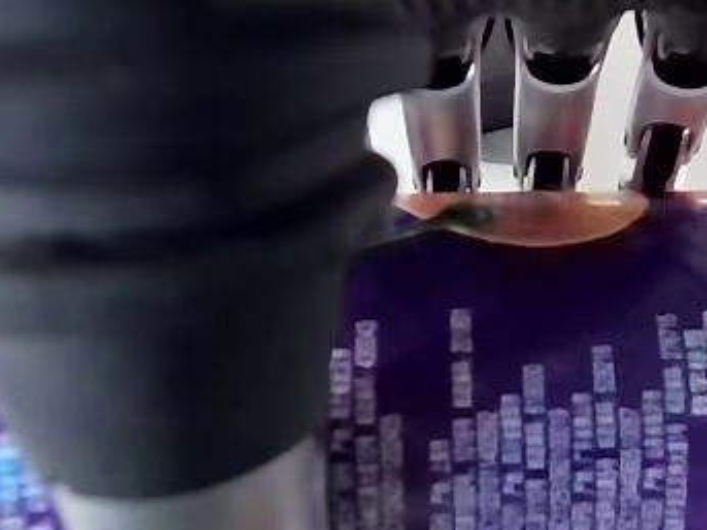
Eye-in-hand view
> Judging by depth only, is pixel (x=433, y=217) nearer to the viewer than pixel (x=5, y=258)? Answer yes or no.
no
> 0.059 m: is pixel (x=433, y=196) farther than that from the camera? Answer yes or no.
yes
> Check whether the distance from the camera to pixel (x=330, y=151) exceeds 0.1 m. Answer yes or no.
no
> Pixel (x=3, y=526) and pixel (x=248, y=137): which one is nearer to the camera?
pixel (x=248, y=137)
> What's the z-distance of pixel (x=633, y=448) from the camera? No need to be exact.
0.08 m
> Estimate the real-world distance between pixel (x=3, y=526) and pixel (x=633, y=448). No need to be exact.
0.09 m
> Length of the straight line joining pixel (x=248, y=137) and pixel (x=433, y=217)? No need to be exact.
0.05 m
